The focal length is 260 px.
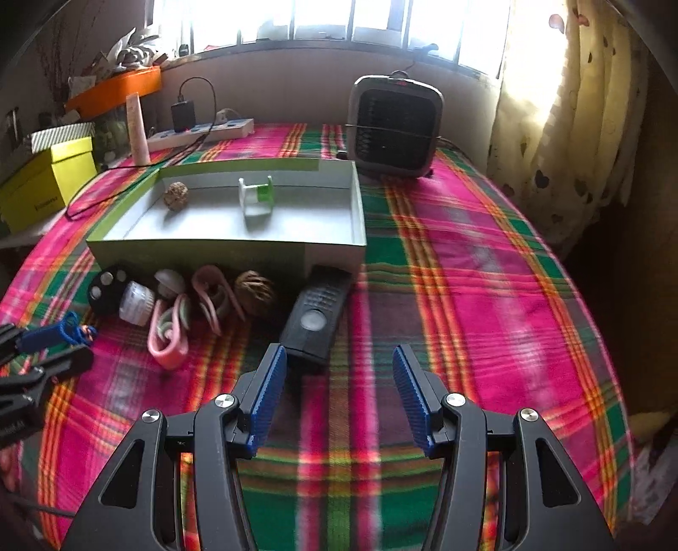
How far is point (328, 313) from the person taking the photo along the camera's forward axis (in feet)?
0.465

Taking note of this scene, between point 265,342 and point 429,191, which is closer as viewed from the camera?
point 265,342

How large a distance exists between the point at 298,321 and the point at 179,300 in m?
0.080

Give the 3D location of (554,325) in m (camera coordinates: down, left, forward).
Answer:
(0.037, -0.194, 0.171)

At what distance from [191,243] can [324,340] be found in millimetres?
109

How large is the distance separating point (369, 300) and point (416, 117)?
0.236 metres

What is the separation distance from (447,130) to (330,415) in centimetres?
70.9

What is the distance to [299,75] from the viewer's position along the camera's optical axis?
0.477 metres

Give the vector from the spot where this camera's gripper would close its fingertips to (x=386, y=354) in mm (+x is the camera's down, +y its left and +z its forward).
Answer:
(6, -29, 22)

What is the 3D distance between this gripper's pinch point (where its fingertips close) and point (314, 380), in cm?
2.3

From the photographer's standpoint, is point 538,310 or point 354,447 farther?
point 538,310

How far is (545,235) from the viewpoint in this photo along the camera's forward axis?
23.48 inches

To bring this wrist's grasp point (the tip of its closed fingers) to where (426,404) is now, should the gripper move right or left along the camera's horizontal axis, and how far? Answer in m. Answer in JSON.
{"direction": "right", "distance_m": 0.028}

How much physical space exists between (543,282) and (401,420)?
212 mm

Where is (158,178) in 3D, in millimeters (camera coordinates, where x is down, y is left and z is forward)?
(-129, 219, 246)

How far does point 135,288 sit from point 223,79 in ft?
2.095

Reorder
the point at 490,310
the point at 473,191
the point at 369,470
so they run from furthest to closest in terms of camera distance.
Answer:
the point at 473,191 > the point at 490,310 > the point at 369,470

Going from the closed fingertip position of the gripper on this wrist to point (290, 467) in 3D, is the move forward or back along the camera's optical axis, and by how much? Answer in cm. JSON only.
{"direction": "back", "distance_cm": 2.7}

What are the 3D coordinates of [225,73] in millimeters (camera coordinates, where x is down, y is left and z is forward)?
(-532, 281, 454)

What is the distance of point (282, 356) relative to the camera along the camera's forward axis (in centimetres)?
10.9

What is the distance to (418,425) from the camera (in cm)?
7.4

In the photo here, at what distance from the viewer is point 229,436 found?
62 millimetres

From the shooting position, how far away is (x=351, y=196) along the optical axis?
0.246m

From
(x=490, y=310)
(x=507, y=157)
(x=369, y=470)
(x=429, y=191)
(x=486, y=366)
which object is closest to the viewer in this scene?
(x=369, y=470)

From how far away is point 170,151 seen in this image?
39.3 cm

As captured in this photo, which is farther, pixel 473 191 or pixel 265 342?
pixel 473 191

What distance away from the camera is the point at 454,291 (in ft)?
0.620
